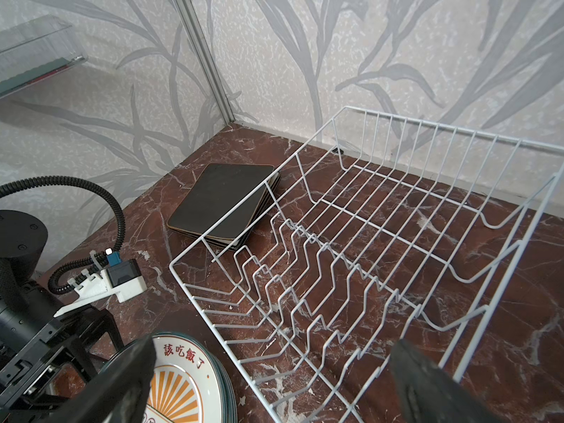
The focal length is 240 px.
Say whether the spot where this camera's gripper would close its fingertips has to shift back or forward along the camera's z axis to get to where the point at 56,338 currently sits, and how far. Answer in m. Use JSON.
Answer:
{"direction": "forward", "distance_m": 0.140}

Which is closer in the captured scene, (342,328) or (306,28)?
(342,328)

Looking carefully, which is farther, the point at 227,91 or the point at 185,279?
the point at 227,91

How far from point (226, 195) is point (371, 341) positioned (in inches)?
14.92

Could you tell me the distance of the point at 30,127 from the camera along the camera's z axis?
1.694 feet

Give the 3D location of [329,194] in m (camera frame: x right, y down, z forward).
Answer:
(0.100, -0.033, 0.521)

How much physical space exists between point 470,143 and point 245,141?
548 millimetres

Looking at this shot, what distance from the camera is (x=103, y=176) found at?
0.659 m

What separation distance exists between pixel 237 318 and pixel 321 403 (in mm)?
168

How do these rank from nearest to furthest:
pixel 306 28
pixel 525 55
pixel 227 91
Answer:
pixel 525 55 → pixel 306 28 → pixel 227 91

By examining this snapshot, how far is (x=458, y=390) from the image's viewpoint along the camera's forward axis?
0.068 m

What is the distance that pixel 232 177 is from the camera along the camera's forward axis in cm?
56.7

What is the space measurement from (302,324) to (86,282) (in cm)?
29.7

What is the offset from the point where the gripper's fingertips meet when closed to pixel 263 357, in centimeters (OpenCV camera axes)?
(-2.1, 15.0, 25.4)

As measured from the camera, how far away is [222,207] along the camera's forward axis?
0.515 meters

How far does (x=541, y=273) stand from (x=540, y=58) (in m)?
0.266

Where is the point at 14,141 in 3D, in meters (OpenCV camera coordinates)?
(-0.605, -0.149, 0.504)

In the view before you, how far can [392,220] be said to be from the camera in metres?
0.448

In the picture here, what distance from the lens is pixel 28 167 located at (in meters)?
0.535

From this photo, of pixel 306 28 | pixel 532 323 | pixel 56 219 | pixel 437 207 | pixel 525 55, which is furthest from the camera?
pixel 56 219

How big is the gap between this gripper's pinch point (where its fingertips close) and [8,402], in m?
0.277

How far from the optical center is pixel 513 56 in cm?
34.4

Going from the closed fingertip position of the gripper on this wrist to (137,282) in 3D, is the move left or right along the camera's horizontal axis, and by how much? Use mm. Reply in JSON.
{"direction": "left", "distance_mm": 176}

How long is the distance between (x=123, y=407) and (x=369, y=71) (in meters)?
0.557

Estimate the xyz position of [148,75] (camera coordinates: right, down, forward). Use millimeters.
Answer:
(-381, -361, 658)

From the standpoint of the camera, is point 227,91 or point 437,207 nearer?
point 437,207

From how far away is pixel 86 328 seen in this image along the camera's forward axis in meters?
0.280
